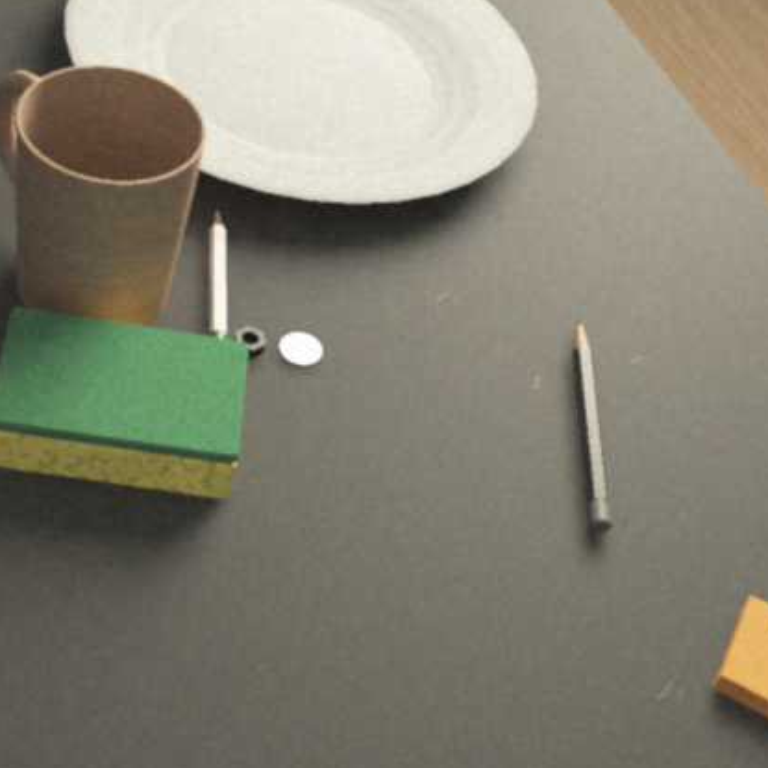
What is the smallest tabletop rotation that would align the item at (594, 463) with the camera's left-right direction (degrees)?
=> around 89 degrees
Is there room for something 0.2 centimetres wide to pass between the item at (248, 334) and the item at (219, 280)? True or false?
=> true
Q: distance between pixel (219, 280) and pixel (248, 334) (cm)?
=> around 3.5 centimetres
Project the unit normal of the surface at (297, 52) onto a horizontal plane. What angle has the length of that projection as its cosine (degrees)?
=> around 90 degrees
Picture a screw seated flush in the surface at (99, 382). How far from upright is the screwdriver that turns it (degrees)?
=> around 0 degrees
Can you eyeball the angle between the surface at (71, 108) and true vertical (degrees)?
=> around 3 degrees
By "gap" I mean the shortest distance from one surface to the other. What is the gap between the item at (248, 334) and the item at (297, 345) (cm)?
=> around 0.8 centimetres
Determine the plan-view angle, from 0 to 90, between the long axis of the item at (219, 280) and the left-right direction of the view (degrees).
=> around 86 degrees
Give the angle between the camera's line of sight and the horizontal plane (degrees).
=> around 45 degrees
